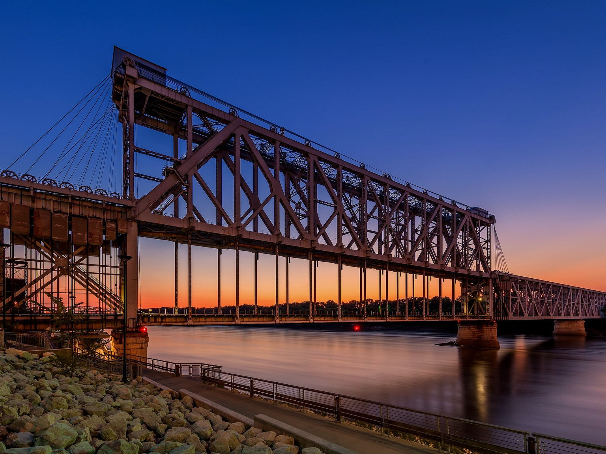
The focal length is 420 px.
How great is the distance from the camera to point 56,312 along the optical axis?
30322 mm

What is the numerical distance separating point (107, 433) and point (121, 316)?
85.4 feet

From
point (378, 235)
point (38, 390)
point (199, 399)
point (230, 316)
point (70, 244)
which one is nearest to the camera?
point (38, 390)

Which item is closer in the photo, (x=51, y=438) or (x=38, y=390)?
(x=51, y=438)

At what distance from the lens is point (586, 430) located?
32177 millimetres

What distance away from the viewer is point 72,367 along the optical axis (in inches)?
892

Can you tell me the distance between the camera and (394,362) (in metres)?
77.1

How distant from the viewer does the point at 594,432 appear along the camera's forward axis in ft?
104

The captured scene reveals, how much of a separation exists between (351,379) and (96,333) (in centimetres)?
3325

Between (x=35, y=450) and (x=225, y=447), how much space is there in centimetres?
573

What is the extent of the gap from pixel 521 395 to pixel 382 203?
41.4m

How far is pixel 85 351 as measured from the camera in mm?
34292

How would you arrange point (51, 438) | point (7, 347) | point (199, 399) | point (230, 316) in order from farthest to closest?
point (230, 316) → point (7, 347) → point (199, 399) → point (51, 438)

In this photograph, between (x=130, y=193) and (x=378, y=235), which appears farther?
(x=378, y=235)

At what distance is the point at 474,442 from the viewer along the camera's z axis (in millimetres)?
15887

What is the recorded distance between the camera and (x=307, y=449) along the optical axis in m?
12.4

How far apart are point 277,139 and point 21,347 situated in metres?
35.4

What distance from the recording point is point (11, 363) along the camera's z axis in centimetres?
1969

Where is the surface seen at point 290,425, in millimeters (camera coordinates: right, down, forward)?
(-472, 7637, 16301)

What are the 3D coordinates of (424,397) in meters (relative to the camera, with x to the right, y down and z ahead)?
(12.40, 17.31, 43.17)

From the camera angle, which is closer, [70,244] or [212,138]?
[70,244]

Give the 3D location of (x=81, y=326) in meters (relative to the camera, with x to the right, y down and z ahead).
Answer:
(-17.96, 8.09, 34.42)

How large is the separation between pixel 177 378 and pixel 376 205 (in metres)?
50.1
